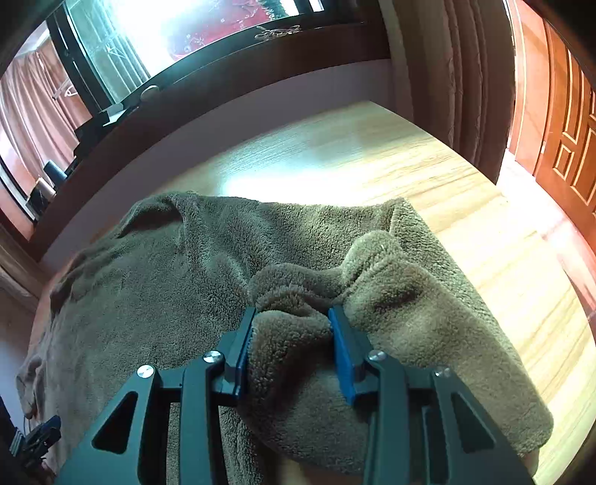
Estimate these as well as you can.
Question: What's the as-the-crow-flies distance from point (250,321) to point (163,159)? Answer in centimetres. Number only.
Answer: 58.8

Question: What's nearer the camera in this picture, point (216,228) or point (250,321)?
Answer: point (250,321)

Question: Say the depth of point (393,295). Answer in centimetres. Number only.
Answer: 11.1

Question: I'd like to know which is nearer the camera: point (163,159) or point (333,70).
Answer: point (333,70)

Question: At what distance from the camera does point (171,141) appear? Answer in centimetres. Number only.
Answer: 47.6

